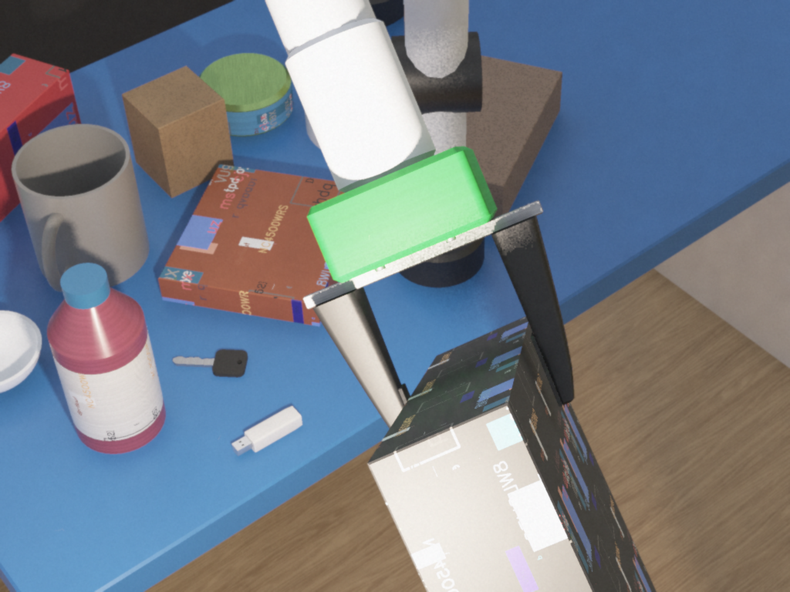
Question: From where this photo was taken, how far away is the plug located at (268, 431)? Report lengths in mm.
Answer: Roughly 976 mm.

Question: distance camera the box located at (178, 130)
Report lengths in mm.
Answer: Roughly 1134 mm.

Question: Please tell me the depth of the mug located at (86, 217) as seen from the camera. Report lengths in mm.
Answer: Approximately 1045 mm.

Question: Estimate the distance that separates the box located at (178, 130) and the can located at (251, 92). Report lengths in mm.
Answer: About 107 mm, straight-line.

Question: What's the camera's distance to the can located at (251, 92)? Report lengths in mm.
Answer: I'd estimate 1217 mm.

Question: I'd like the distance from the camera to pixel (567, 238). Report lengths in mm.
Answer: 1123 mm, roughly.

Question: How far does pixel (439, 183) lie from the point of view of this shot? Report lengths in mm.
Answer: Close to 602 mm.

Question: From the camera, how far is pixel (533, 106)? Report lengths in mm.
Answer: 1176 mm.

